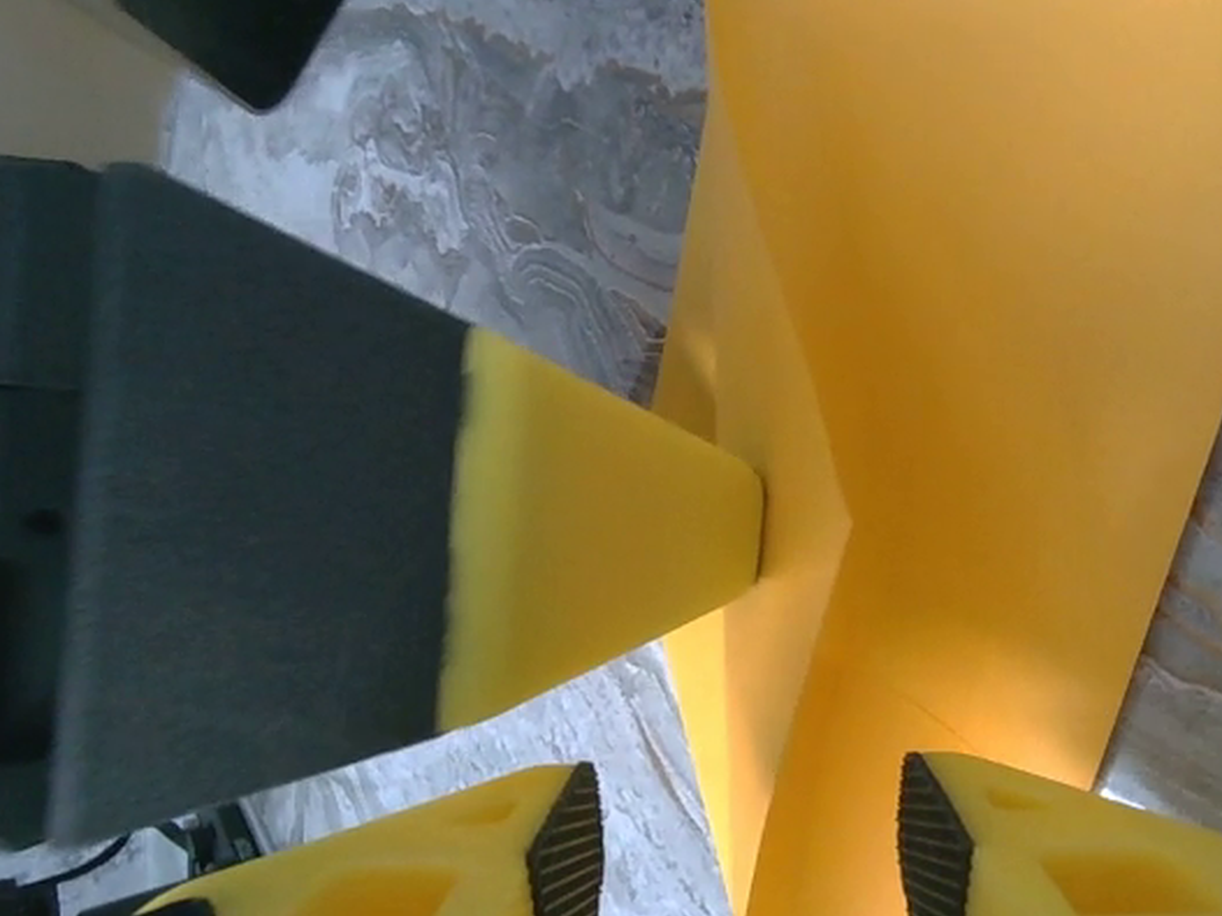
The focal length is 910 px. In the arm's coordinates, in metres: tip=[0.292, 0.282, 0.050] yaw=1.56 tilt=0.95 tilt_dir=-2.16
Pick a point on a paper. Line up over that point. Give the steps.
Paper: at (1014, 249)
Going straight down, the gripper lands at: (956, 734)
Offset right in the picture ≈ 0.011 m
Offset up in the picture ≈ 0.060 m
Picture right, in the arm's axes = (cos(yaw), sin(yaw)) = (cos(1.56), sin(1.56)) = (0.011, 1.000)
Picture up, in the arm's axes = (-sin(yaw), cos(yaw)) = (-1.000, 0.011)
Move = offset right × picture right + offset up × picture up = 0.011 × (0.011, 1.000) + 0.060 × (-1.000, 0.011) = (-0.060, 0.012) m
Target = tip + move = (0.292, 0.282) + (-0.060, 0.012) = (0.232, 0.294) m
Length of the move = √((-0.060)² + 0.012²) = 0.061 m
Lined up before moving (within 0.02 m)? 0.061 ≥ 0.02, so no
